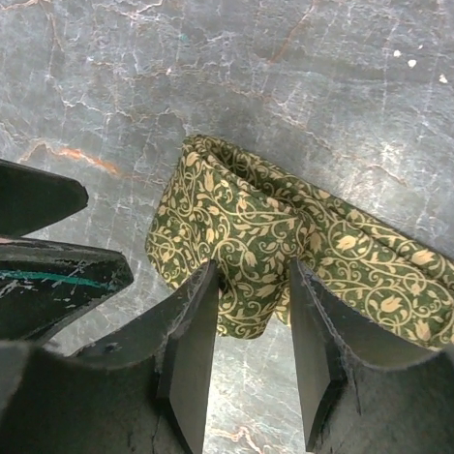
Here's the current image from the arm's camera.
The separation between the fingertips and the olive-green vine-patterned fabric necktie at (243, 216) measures 2 cm.
